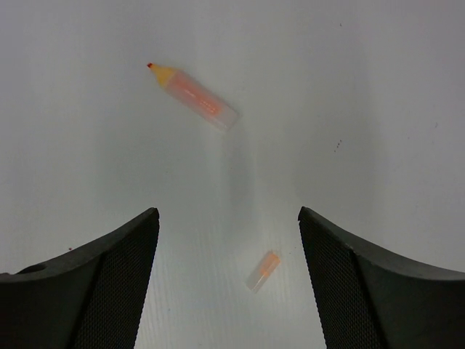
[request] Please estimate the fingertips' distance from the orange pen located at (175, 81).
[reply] Close to 18 cm.
